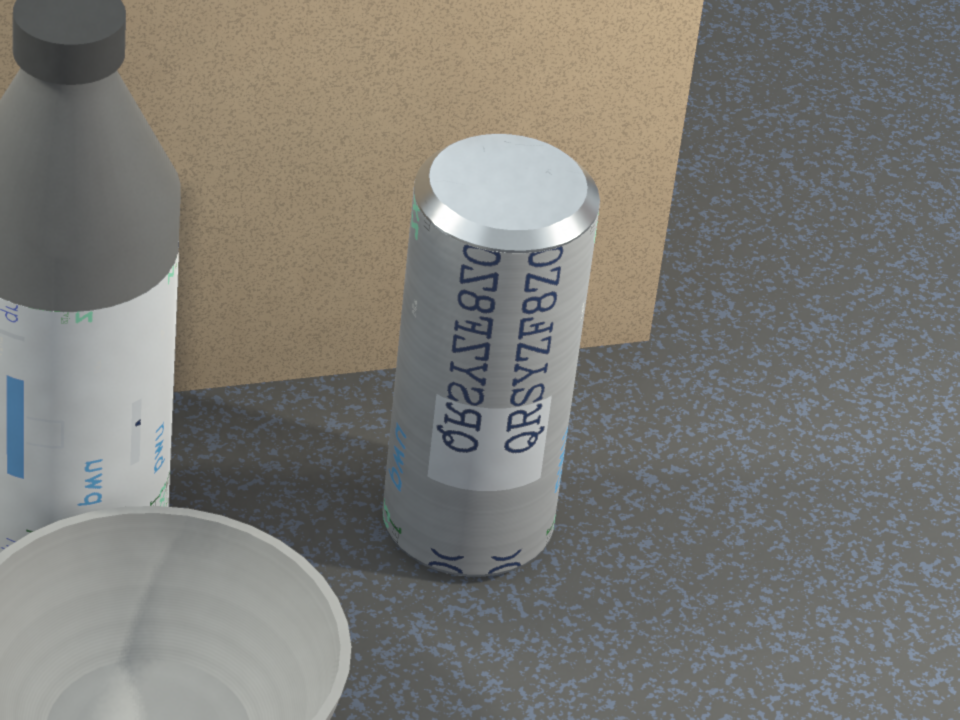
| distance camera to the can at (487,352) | 94.3 cm. |
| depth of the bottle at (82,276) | 89.8 cm. |
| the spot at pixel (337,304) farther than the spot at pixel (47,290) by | 15.3 cm. |
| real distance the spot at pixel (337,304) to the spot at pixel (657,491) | 11.8 cm. |
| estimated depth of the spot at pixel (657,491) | 104.3 cm. |
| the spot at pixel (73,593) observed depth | 95.5 cm. |
